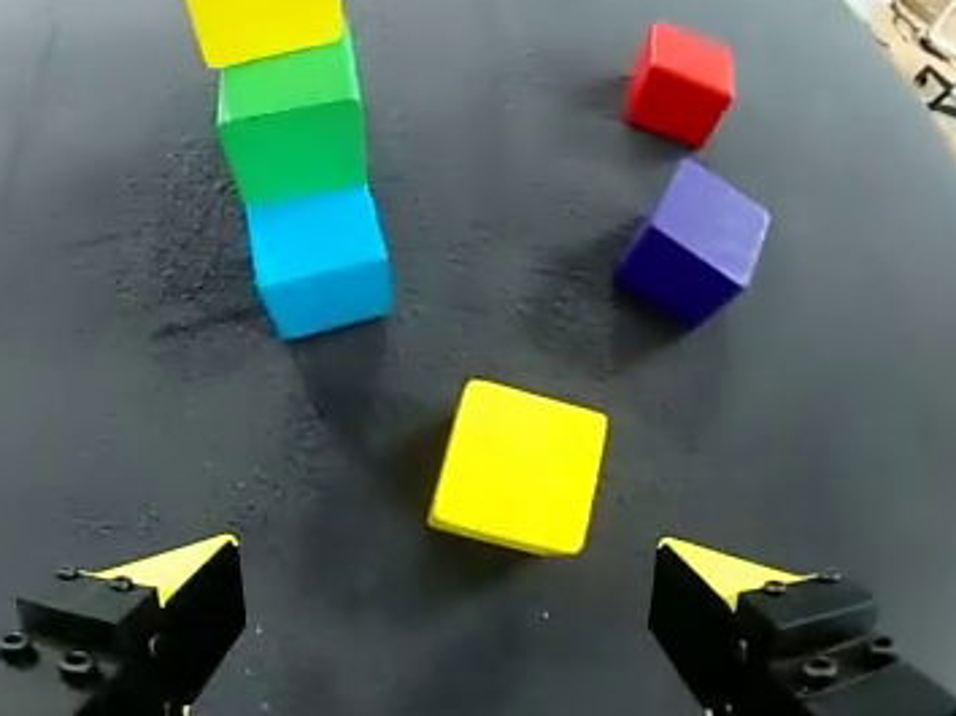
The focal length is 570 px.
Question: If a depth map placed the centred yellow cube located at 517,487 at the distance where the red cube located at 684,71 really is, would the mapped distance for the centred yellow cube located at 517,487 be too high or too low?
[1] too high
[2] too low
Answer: 1

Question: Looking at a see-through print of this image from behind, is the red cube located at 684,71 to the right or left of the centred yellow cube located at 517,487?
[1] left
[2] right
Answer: 1

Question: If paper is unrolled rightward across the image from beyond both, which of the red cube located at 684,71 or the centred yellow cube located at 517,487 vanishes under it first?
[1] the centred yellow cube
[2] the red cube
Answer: 1

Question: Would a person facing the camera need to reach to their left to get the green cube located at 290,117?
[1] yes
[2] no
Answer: 2

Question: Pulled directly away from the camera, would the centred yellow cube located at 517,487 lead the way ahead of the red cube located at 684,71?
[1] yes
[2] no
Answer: 2

